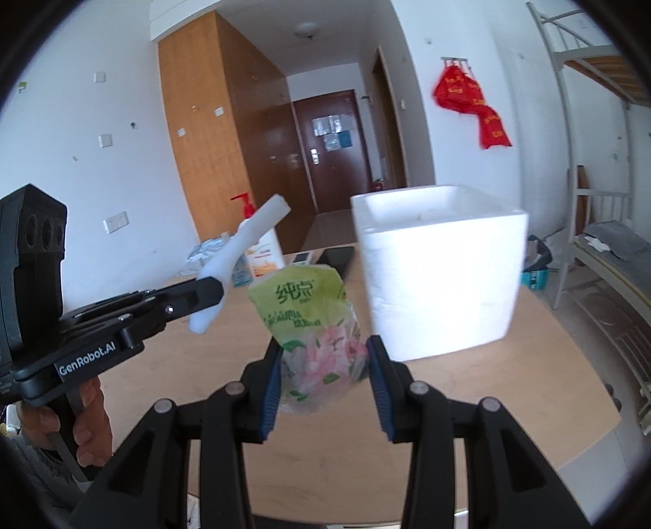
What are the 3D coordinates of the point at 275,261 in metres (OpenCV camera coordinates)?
(-0.105, -0.033, 0.515)

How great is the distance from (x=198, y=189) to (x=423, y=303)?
6.379 feet

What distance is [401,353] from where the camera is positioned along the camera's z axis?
0.265 metres

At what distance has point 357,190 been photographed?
4002 mm

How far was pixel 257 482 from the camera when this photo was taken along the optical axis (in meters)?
0.168

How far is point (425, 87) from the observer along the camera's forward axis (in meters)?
1.140

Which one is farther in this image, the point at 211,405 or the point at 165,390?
the point at 165,390

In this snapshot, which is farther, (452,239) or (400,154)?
(400,154)

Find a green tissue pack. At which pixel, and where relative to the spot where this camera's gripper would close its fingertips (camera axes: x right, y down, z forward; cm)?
(313, 321), offset (-0.7, -1.6, -1.7)

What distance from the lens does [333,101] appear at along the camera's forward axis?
3.306 m

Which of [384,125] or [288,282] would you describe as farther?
[384,125]

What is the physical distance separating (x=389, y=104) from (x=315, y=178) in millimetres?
1902

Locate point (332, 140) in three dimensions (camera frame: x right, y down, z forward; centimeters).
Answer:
(10.5, -222.6, 362.9)

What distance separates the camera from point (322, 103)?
10.951ft

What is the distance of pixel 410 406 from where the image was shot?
0.072 meters

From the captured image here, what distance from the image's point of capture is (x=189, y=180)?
5.387ft

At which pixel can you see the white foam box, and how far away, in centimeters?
[440,277], 21.4 centimeters

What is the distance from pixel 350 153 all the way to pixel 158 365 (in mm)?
4076

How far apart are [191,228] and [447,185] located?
195.6 cm
